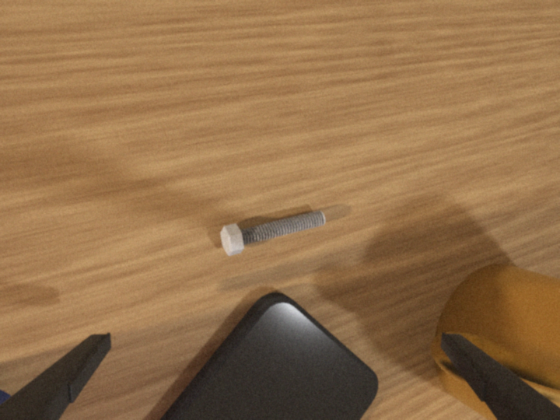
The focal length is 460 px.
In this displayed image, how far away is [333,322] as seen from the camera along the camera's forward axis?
0.613ft

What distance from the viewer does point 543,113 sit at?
223mm

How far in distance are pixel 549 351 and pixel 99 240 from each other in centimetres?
16.2

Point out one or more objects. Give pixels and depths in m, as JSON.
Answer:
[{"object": "bolt", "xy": [267, 231], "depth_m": 0.161}]

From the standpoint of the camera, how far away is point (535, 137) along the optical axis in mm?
223

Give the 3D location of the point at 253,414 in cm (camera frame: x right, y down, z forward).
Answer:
(-1.0, 7.5, 16.7)

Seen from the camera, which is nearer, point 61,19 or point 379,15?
point 61,19

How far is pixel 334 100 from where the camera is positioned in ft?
0.569

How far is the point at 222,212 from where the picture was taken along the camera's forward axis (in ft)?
0.527

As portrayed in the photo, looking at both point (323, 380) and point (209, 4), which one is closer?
point (209, 4)

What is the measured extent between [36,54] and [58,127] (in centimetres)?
2.1

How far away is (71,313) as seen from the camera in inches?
5.67

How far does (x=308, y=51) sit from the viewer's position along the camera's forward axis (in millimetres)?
166

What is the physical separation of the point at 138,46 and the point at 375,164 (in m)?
0.099

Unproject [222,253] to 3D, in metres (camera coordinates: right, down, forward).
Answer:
(-0.020, 0.015, 0.163)

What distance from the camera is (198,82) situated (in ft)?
0.496

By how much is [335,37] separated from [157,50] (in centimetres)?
6.6

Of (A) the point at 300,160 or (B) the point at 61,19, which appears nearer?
(B) the point at 61,19
